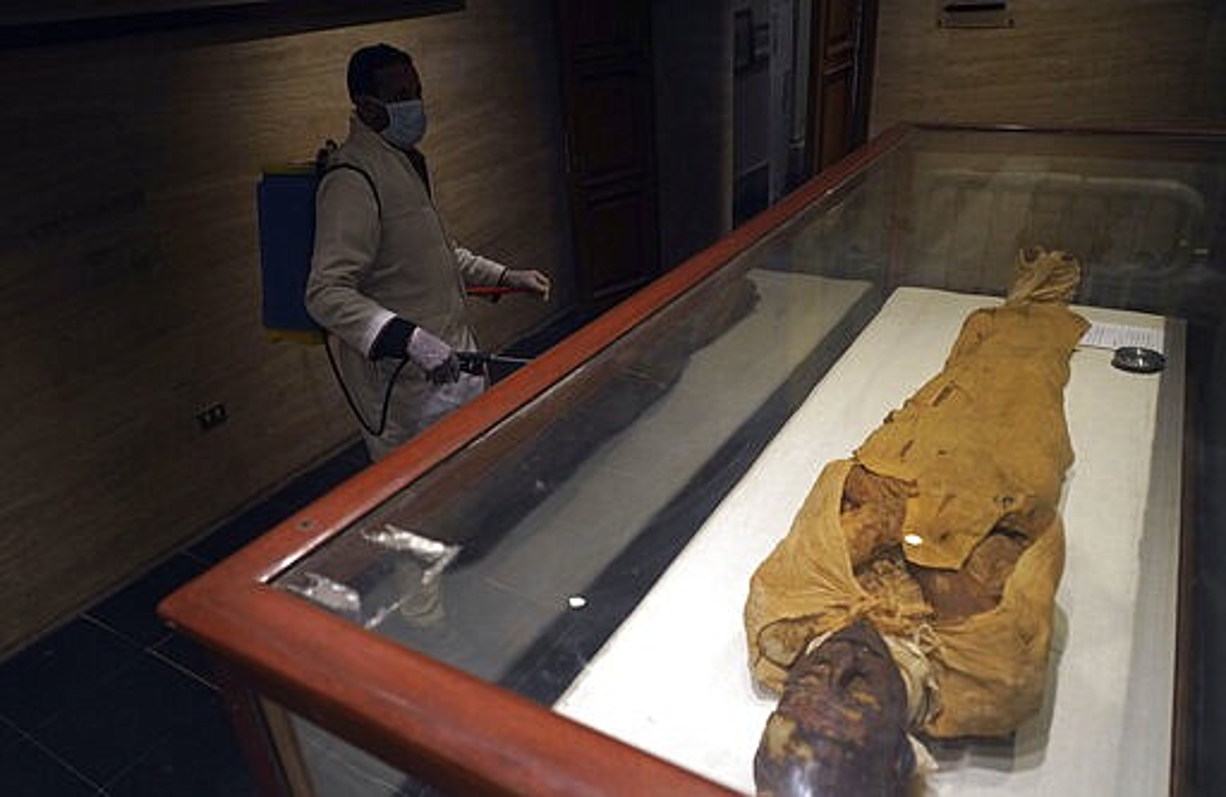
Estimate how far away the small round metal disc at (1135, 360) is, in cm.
271.5
